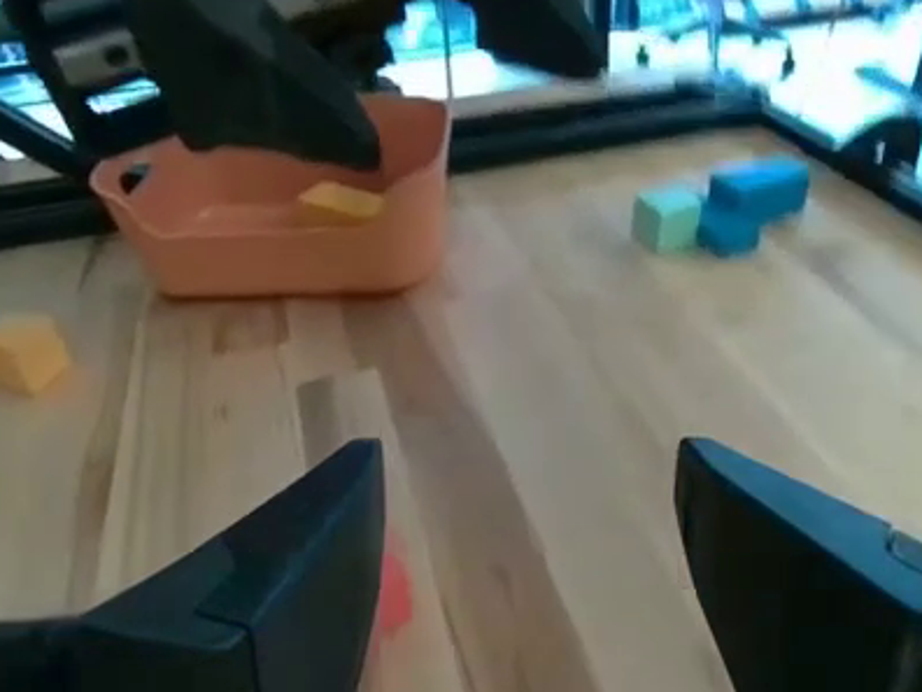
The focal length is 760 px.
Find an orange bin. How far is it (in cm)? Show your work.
Pixel: (229, 241)
Edge pixels: (104, 201), (446, 191)
Size in the image = √((446 − 104)² + (201 − 191)²) = 342 px
Actual size ≈ 19.3 cm
Depth = focal length × actual size / size in the image = 760 × 19.3 / 342 = 42.9 cm
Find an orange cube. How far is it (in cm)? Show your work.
Pixel: (22, 346)
Edge pixels: (5, 317), (41, 390)
Size in the image = √((41 − 5)² + (390 − 317)²) = 81 px
Actual size ≈ 4.3 cm
Depth = focal length × actual size / size in the image = 760 × 4.3 / 81 = 40.3 cm
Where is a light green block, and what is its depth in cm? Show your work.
Pixel: (669, 208)
Edge pixels: (632, 220), (699, 220)
Size in the image = 699 − 632 = 67 px
Actual size ≈ 4.2 cm
Depth = focal length × actual size / size in the image = 760 × 4.2 / 67 = 47.6 cm
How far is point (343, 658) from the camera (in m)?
0.084
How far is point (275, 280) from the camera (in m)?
0.447
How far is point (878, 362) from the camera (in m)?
0.386
